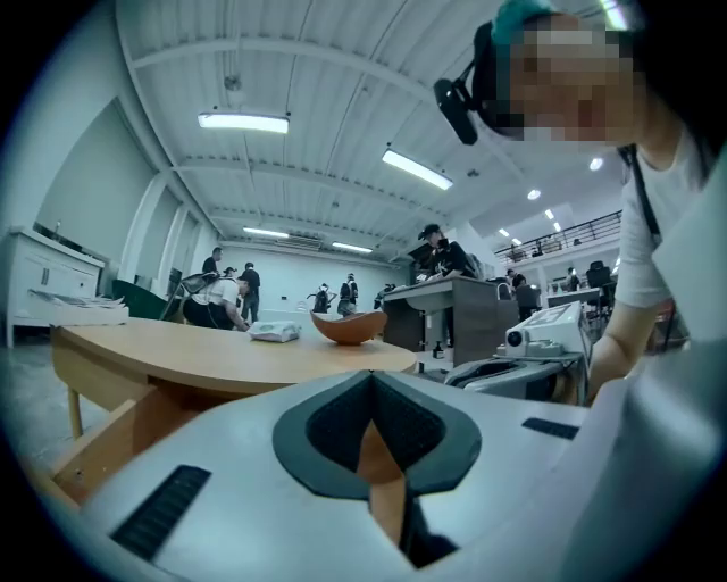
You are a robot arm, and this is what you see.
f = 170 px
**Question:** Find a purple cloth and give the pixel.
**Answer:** The camera can't see the purple cloth from here.

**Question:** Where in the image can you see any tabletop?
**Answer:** (x=216, y=352)

